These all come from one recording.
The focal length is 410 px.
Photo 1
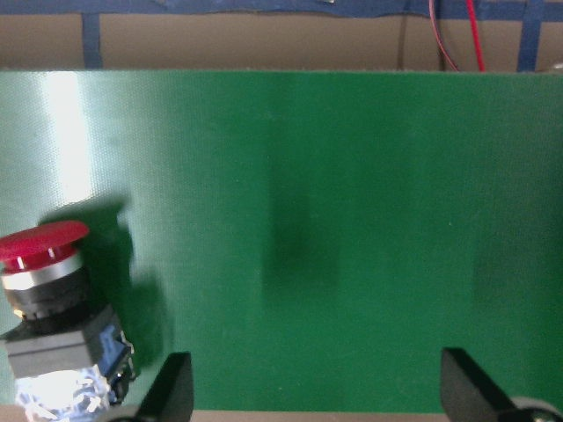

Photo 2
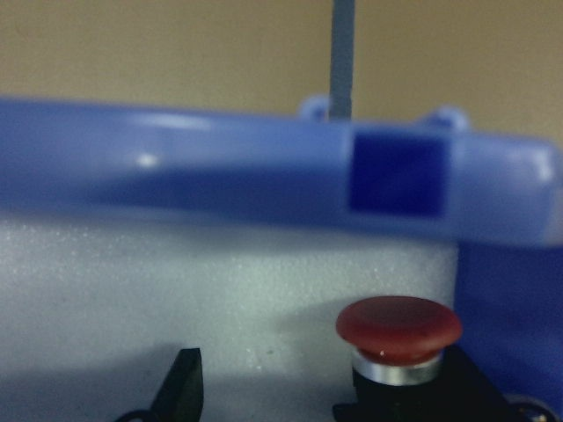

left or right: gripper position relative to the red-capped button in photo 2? left
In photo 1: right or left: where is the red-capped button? left
